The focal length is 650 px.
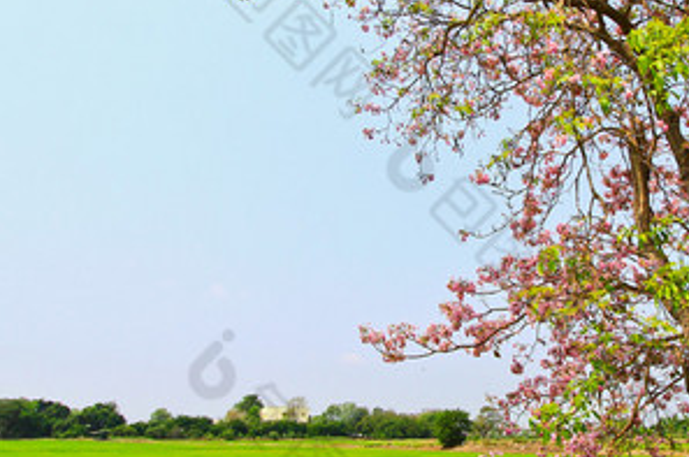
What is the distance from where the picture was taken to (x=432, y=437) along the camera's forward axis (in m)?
52.5

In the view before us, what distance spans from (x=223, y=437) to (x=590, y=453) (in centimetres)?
5595

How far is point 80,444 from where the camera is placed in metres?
54.1

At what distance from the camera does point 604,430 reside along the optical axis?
6.04 m

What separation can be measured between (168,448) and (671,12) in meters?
45.8

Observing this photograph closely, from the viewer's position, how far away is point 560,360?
22.7 ft

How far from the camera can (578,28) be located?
7.03 metres

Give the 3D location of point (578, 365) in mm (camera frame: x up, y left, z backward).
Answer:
(-1472, -2524, -6565)

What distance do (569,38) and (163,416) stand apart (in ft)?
235

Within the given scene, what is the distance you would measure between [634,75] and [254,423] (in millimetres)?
49411

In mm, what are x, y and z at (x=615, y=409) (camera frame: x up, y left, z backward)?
(-1835, -2748, -6116)

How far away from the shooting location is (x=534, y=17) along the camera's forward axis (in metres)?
6.10

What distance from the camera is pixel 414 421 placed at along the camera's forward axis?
55930 millimetres

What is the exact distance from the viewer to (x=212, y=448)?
1805 inches

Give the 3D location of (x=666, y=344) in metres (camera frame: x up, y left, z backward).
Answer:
(-1.11, -3.05, -5.62)

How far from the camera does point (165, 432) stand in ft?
226
